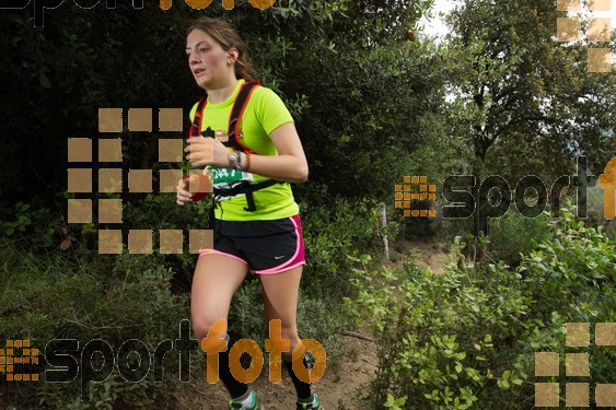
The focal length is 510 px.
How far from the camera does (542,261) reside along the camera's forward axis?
3.41 metres

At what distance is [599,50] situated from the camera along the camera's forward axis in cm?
1460

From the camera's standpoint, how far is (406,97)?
6810 mm

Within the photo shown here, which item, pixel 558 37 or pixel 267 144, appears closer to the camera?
pixel 267 144

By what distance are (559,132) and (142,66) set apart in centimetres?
1335

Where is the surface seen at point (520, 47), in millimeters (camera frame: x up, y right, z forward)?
(4438, 5986, 13979)

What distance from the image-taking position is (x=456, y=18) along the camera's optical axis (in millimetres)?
15206

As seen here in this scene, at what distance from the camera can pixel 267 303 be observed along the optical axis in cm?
318

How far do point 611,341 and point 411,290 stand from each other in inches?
48.7

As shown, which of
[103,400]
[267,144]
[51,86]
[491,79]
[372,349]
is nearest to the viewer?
[267,144]

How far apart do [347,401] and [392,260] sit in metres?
7.30

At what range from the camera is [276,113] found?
9.24 ft

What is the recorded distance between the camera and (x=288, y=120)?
2820 mm

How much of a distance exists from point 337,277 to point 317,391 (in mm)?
2719

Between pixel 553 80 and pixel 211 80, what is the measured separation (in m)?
13.5

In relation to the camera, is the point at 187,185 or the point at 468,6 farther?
the point at 468,6

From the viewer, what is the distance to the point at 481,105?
13.9 m

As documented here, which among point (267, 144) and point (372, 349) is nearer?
point (267, 144)

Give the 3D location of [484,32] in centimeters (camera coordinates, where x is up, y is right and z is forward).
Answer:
(289, 295, 833)

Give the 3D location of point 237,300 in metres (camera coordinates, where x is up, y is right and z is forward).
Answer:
(-0.90, -0.65, 4.82)

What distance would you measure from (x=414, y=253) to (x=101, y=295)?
119 inches

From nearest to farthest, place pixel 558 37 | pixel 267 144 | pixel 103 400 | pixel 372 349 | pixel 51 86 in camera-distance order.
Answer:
pixel 267 144 → pixel 103 400 → pixel 51 86 → pixel 372 349 → pixel 558 37

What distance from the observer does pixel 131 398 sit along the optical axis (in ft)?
12.6
